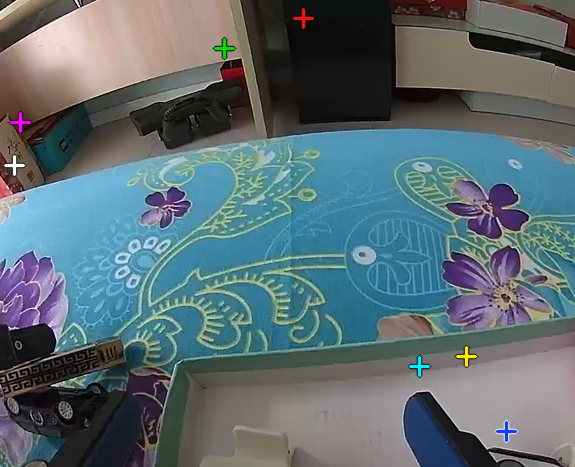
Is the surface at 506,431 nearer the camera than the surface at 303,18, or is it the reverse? That would be the surface at 506,431.
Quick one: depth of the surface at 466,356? 157 millimeters from the camera.
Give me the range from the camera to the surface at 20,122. It's about 1267 millimeters away.
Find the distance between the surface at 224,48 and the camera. 1178 millimeters or so.
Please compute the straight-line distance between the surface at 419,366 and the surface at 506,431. Estimated: 59 millimeters.
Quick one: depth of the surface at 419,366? I'd say 161 millimeters.
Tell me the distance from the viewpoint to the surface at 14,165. 1073 millimeters, roughly.
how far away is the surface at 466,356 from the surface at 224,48 About 1299 millimeters.
